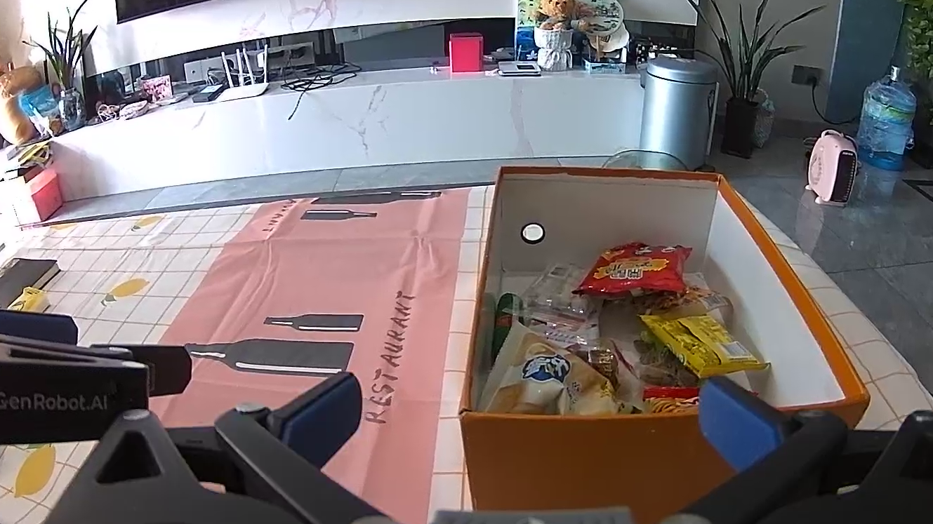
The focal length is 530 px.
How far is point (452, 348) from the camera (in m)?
0.430
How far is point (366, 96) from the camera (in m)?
1.685
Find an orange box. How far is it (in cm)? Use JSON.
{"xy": [610, 455], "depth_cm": 23.9}
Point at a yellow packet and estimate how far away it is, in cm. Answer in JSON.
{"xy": [701, 344], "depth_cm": 35.6}
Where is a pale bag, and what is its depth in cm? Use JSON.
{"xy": [547, 378], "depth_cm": 29.9}
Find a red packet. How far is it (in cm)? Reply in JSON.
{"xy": [634, 271], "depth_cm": 42.9}
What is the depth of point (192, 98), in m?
1.662
